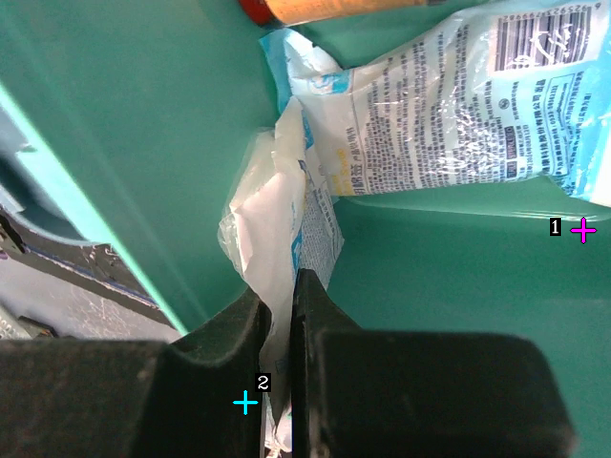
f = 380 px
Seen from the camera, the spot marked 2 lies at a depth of 7.9 cm.
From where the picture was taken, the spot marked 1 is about 17.4 cm away.
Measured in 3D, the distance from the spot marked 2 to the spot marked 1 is 17.6 cm.
